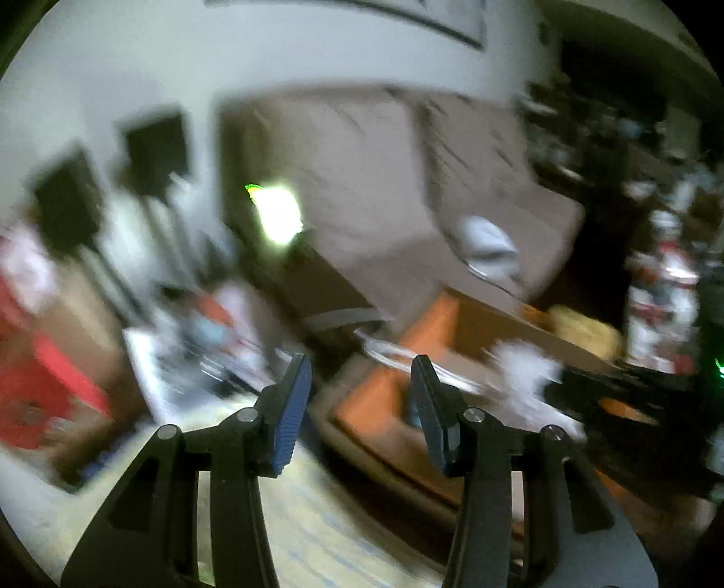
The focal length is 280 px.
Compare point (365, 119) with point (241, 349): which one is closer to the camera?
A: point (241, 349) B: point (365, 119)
A
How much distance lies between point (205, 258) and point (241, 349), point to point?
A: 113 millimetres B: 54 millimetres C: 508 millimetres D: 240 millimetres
C
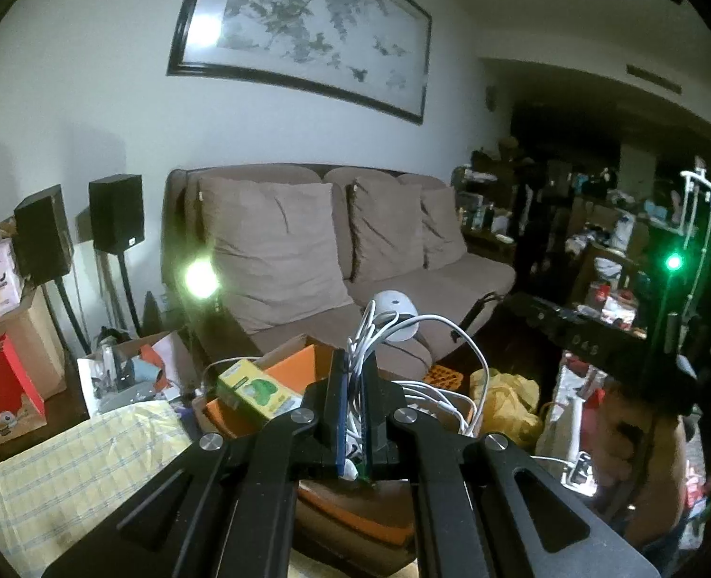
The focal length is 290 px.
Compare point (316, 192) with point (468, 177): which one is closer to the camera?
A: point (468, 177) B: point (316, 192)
B
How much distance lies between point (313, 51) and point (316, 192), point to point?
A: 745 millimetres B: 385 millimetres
A
